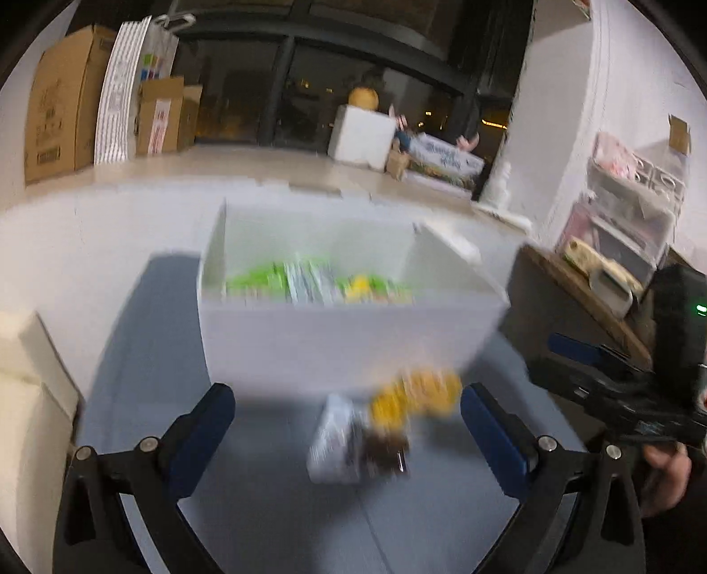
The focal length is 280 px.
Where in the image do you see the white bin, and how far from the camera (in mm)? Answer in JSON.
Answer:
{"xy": [346, 340], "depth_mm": 203}

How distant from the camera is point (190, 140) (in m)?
0.640

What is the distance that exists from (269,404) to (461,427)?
19.8cm

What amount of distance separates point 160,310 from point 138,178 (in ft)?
0.785

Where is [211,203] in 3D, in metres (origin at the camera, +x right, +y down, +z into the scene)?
(-0.219, -0.133, 0.372)

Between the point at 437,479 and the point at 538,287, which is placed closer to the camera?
the point at 437,479

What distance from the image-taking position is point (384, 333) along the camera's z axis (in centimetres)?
21.2

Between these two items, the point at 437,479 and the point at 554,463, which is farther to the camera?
the point at 437,479

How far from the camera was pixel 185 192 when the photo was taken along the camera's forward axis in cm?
34.7

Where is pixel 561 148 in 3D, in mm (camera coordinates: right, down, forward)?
(597, -414, 546)

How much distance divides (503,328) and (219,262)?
33.52 inches

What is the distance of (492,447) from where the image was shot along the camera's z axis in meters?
0.073

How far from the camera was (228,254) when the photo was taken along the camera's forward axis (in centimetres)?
33.7

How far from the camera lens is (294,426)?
211 mm

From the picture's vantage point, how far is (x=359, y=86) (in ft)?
2.581

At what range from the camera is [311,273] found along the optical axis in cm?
34.1

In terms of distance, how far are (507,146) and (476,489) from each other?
0.947 metres

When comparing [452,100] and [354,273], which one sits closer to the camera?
[354,273]
